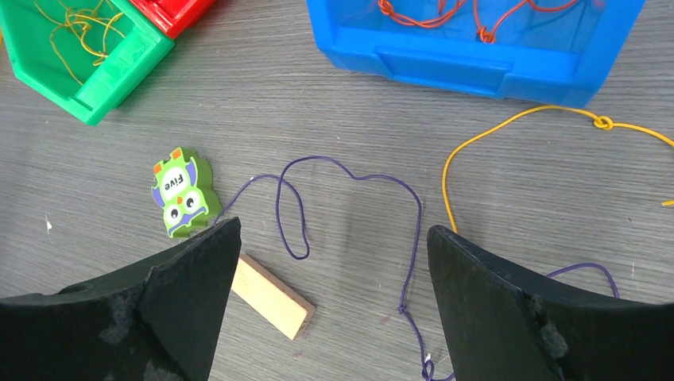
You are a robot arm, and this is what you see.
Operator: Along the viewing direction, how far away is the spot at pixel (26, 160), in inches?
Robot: Close to 16.4 inches.
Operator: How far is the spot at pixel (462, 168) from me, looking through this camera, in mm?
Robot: Around 223 millimetres.
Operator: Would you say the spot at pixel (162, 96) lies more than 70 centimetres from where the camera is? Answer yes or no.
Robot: No.
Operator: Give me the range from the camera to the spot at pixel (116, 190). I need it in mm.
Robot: It's roughly 348 millimetres from the lens.
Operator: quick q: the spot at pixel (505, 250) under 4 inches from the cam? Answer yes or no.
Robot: No.
